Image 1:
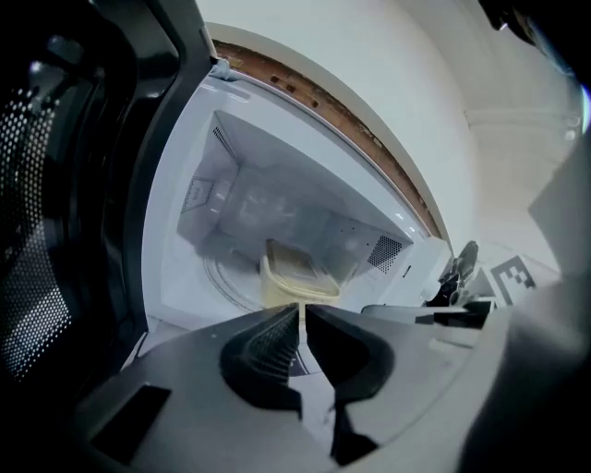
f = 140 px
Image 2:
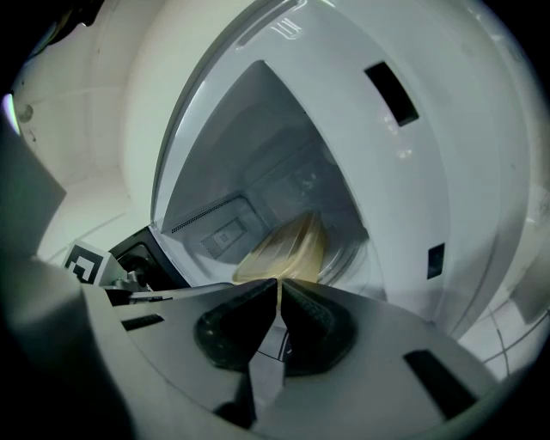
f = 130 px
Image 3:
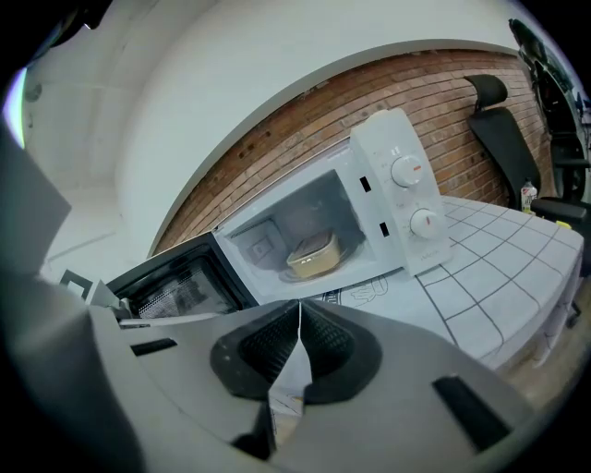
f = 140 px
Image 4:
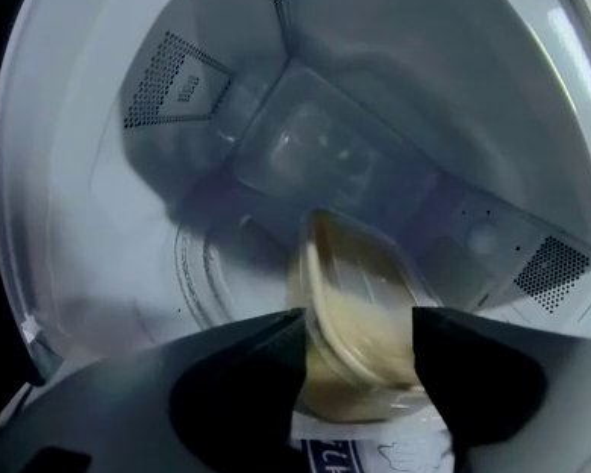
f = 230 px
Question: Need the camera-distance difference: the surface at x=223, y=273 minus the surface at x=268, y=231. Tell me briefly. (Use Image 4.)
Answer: Looks like -86 millimetres.

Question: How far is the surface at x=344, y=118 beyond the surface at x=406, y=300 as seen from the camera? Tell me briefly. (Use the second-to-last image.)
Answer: Around 341 millimetres, I think.

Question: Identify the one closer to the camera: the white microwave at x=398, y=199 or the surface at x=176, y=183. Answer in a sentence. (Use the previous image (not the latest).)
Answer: The white microwave at x=398, y=199 is nearer the lens.

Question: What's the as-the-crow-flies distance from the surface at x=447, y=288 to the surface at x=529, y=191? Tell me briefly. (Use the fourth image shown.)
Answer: Looks like 144 millimetres.

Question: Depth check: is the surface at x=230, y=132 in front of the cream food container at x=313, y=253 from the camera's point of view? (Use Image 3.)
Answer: no

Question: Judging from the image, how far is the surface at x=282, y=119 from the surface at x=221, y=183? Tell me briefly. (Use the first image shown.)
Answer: Just about 246 millimetres.

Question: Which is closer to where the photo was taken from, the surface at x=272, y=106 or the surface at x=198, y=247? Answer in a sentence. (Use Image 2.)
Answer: I'd say the surface at x=272, y=106.

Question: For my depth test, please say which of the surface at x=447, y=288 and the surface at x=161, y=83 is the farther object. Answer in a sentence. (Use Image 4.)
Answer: That would be the surface at x=447, y=288.

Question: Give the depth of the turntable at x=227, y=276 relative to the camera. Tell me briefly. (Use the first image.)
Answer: About 188 millimetres from the camera.

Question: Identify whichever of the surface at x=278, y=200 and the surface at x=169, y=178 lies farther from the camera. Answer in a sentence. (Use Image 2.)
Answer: The surface at x=278, y=200, it's more distant.

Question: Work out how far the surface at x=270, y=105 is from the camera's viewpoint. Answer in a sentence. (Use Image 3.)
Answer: That's 496 millimetres.

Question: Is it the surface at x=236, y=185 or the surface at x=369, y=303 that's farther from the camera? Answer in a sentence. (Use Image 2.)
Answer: The surface at x=236, y=185 is more distant.

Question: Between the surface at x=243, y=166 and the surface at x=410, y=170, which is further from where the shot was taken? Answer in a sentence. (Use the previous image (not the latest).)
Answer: The surface at x=243, y=166 lies farther out.

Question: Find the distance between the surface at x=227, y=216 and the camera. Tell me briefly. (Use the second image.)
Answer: Roughly 349 millimetres.

